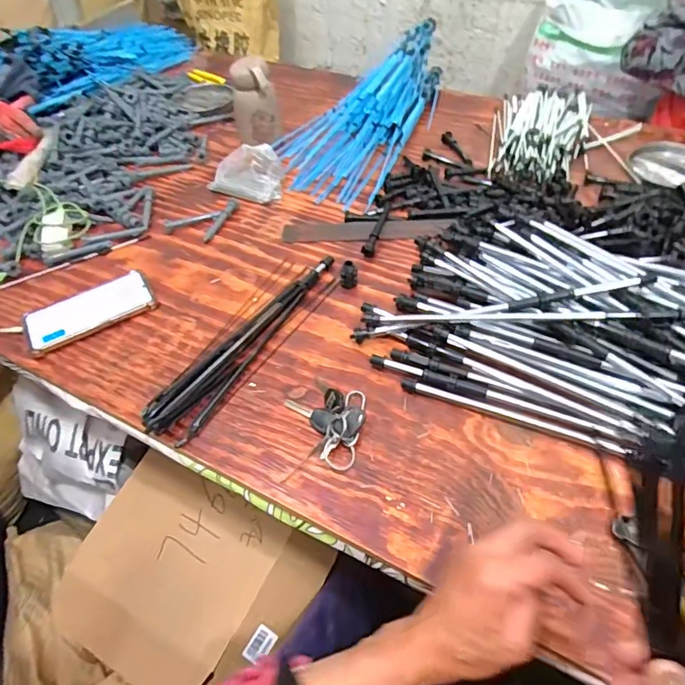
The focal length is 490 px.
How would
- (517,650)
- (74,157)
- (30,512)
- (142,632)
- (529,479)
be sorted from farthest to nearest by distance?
(30,512) → (74,157) → (142,632) → (529,479) → (517,650)

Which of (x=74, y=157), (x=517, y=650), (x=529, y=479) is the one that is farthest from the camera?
(x=74, y=157)

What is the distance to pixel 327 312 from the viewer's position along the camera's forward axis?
64.7 centimetres

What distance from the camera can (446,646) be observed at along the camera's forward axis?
349mm

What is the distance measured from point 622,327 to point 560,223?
0.659ft

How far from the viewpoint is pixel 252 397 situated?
56.8 cm

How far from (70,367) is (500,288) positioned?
0.541m

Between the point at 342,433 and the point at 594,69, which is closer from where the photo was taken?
the point at 342,433

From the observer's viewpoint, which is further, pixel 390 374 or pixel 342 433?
pixel 390 374

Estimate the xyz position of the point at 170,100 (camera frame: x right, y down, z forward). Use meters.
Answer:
(-0.353, -0.498, 1.011)

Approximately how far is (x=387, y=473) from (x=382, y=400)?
8.7cm

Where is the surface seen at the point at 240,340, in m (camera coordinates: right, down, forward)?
(-0.125, -0.003, 0.607)

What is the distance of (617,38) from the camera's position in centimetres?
117.1

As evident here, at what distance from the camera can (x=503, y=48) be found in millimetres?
1585

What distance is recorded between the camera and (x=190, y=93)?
3.445ft

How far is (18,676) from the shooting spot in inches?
35.08

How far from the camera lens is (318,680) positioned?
0.350m

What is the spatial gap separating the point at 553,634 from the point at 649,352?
297 millimetres

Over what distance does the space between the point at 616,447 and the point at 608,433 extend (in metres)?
0.015

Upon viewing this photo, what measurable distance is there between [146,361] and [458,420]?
1.253ft

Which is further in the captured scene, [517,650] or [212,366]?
[212,366]

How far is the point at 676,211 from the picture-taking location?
0.693m

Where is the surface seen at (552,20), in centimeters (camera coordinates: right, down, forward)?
(52.3, -80.0, 122.4)
